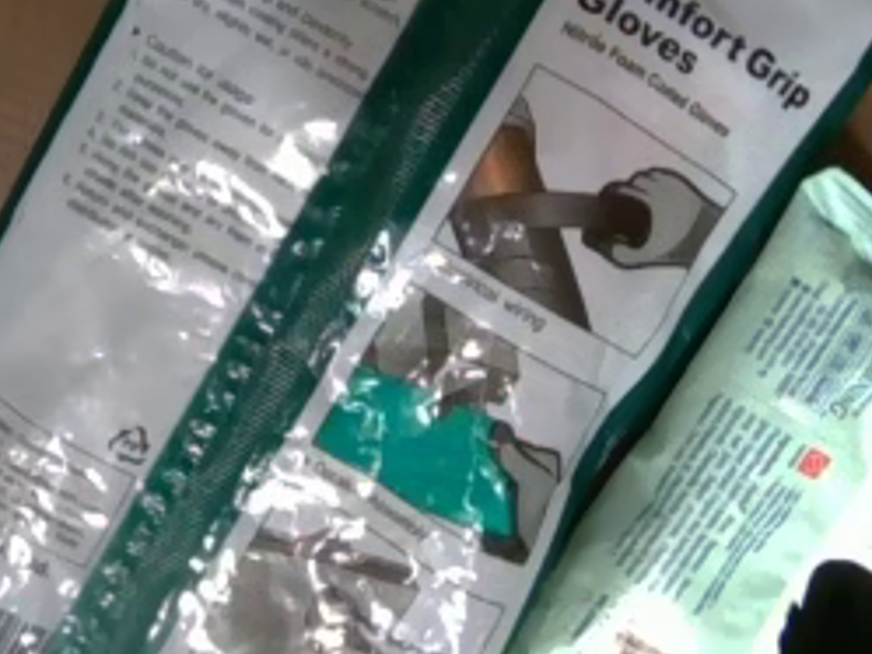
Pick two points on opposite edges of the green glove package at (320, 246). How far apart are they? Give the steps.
True size ≈ 13.0 cm
Edges: (68, 90), (627, 436)
Size in the image = √((627 − 68)² + (436 − 90)²) = 657 px
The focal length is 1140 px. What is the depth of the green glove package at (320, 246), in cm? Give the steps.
Distance from the camera = focal length × true size ÷ size in the image = 1140 × 13.0 ÷ 657 = 22.6 cm
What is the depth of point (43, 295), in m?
0.229
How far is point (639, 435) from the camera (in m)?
0.228
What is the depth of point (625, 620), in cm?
22.2
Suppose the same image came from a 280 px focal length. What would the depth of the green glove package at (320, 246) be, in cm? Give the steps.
Distance from the camera = focal length × true size ÷ size in the image = 280 × 13.0 ÷ 657 = 5.5 cm
